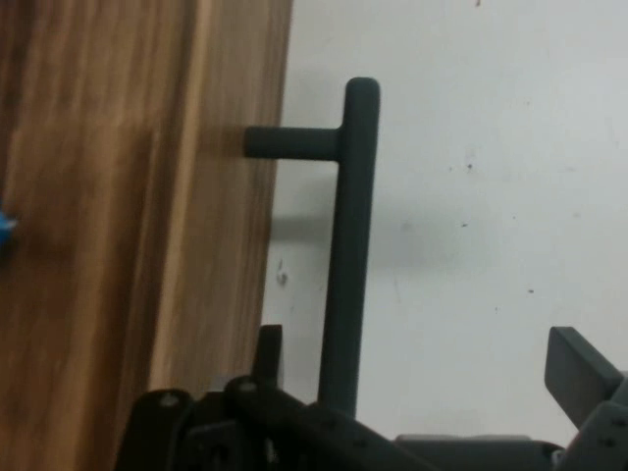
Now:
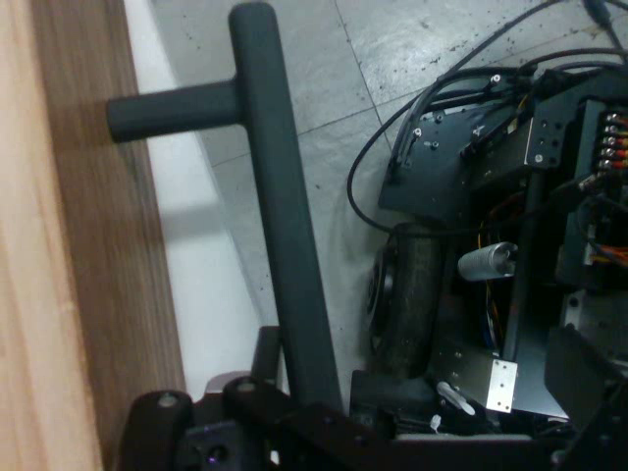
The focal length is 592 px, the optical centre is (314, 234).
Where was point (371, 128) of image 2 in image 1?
out of view
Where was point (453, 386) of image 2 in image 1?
out of view
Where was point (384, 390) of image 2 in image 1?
out of view
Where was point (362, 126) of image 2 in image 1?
out of view
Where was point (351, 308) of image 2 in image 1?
out of view
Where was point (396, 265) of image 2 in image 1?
out of view
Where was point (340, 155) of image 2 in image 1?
out of view
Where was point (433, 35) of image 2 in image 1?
out of view
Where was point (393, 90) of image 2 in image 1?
out of view
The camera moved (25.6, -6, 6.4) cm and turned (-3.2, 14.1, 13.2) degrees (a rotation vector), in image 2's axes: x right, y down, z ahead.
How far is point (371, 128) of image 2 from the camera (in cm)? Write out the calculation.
Same point in image 1: out of view, so can't triangulate
Estimated depth ≈ 84.4 cm
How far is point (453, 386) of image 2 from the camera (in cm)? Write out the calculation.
Same point in image 1: out of view, so can't triangulate
Estimated depth ≈ 64.8 cm
